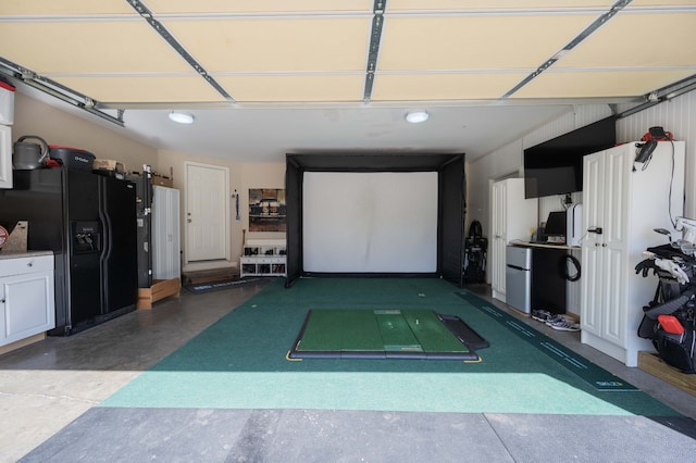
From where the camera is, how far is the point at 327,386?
2.28 m

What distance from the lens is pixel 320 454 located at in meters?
1.60

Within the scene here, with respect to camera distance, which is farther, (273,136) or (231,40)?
(273,136)

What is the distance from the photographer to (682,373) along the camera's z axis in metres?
2.27

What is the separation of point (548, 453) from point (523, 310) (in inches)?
110

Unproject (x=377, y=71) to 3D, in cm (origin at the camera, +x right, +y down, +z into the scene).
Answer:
(25, -133, 231)

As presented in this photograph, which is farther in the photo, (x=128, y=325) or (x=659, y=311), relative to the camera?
(x=128, y=325)

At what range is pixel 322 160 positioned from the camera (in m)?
6.46

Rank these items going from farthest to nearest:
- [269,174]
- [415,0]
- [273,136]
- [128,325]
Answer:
[269,174] → [273,136] → [128,325] → [415,0]

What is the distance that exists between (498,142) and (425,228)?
2.49 m

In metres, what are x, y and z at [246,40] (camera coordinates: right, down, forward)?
(-0.70, -1.32, 1.93)

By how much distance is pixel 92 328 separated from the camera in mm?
3562

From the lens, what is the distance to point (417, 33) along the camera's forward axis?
184 cm

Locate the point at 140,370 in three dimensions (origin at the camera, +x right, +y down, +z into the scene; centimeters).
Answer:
(-189, 126, 255)

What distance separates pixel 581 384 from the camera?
2.32 m

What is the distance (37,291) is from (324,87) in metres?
3.79

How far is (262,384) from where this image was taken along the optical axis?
232 cm

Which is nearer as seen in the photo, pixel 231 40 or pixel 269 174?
pixel 231 40

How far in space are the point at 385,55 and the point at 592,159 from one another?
102 inches

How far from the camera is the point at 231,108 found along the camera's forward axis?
10.0ft

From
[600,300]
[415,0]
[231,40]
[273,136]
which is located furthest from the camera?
[273,136]

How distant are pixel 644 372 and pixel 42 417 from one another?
480 centimetres

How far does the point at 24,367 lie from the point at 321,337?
2761 millimetres
